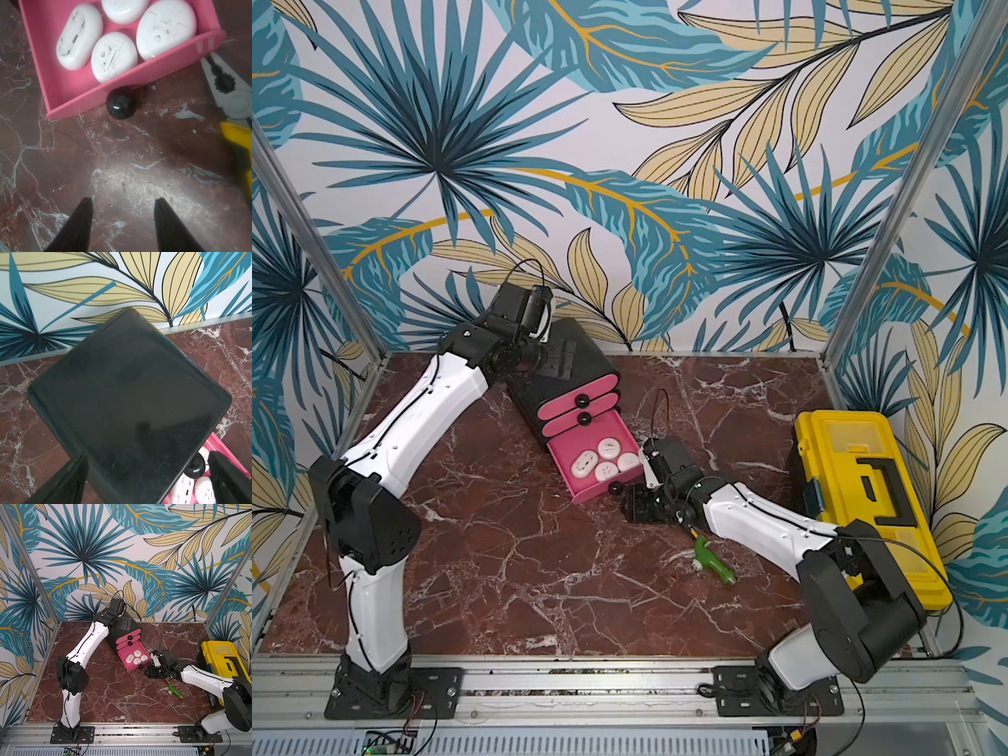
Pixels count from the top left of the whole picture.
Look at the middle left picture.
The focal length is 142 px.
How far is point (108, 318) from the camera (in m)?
0.356
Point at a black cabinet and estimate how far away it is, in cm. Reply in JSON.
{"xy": [131, 393], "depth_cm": 17.1}
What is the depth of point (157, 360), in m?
0.185
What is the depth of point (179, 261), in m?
0.277
